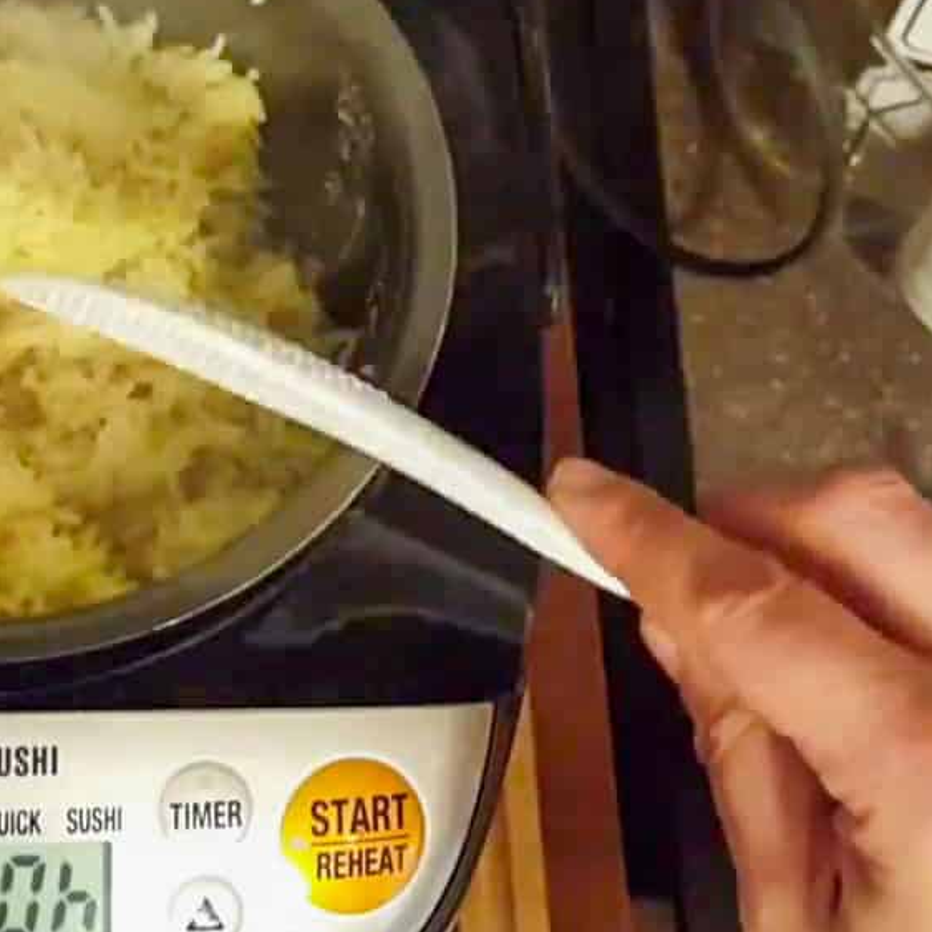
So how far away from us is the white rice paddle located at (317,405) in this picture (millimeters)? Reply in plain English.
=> The white rice paddle located at (317,405) is at a depth of 736 millimeters.
